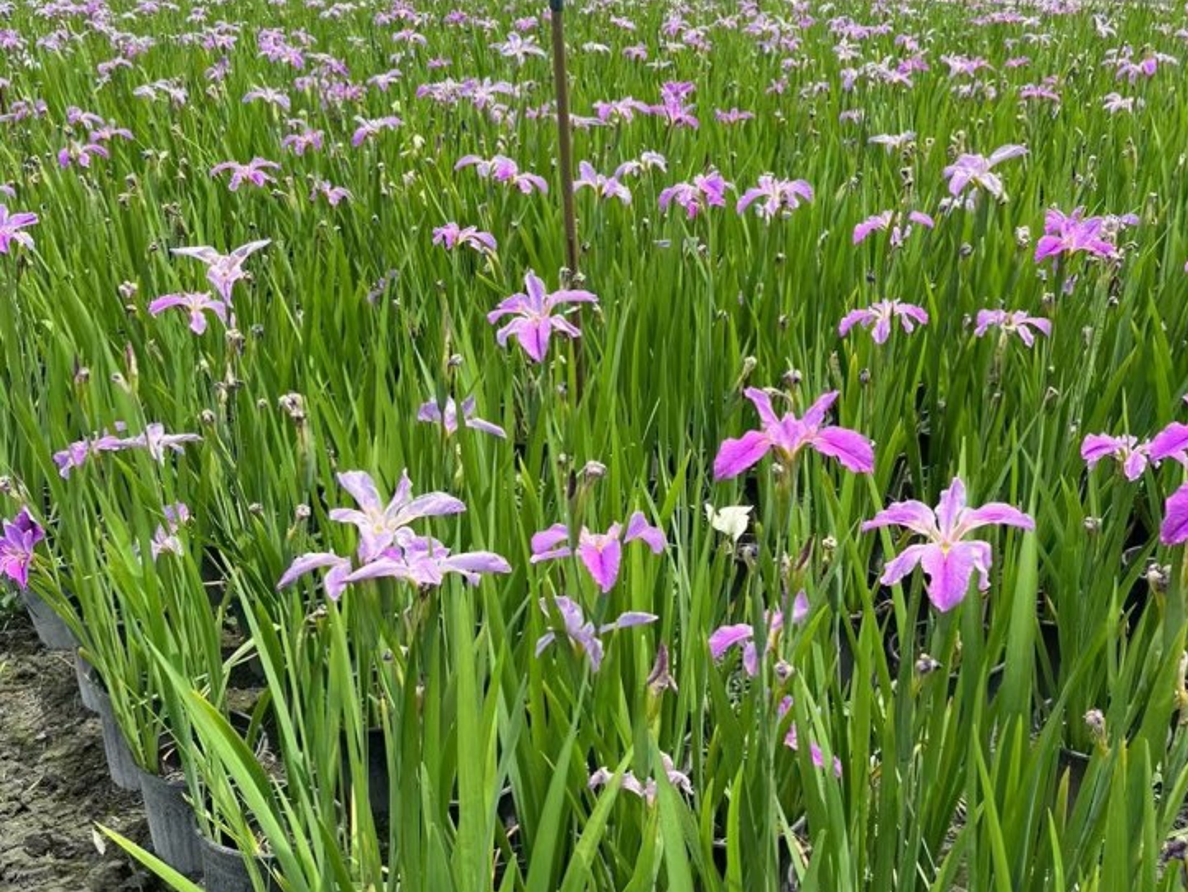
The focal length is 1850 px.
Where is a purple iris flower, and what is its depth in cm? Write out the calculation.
Location: (945, 542)
Opposite edges: (884, 566), (1032, 520)
Size in pixels = sqrt((1032 - 884)^2 + (566 - 520)^2) = 155 px
True size: about 13.3 cm
Depth = focal length * true size / size in pixels = 1850 * 13.3 / 155 = 158.7 cm
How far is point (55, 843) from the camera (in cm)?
178.9
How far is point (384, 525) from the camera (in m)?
1.591
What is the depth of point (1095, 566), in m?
1.719
